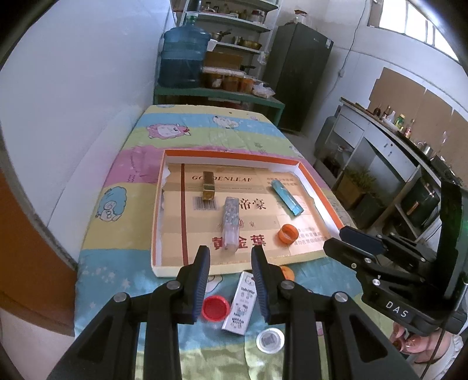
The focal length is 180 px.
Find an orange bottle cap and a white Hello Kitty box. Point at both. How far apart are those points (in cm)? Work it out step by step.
Orange bottle cap: pixel (287, 233), depth: about 26.7 cm
White Hello Kitty box: pixel (240, 303), depth: about 17.7 cm
Difference in the image plane: about 10.0 cm
Depth difference = 26.7 - 17.7 = 9.0 cm
Distance = sqrt(difference in the image plane^2 + depth difference^2) = sqrt(10.0^2 + 9.0^2) = 13.5 cm
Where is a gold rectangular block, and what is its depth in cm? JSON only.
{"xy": [209, 187], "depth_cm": 26.8}
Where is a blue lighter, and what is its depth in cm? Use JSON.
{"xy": [287, 198], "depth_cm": 31.4}
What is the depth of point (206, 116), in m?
0.558
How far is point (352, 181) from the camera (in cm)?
117.1
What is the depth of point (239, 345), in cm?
15.0
